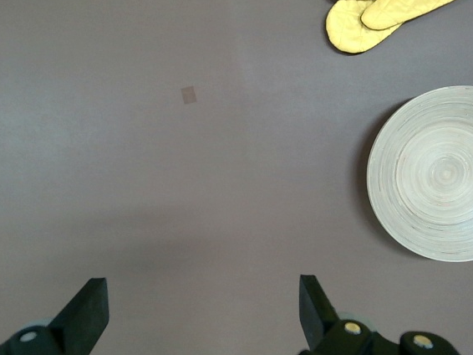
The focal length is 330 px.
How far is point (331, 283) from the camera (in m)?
0.596
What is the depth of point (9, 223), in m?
0.617
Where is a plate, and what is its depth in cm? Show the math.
Location: (428, 175)
Opposite edges: (428, 92), (428, 257)
Apparent size = 257 − 92 = 165 px
Physical size ≈ 28.1 cm
Depth = focal length × physical size / apparent size = 330 × 28.1 / 165 = 56.2 cm
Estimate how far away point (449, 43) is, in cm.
56.4
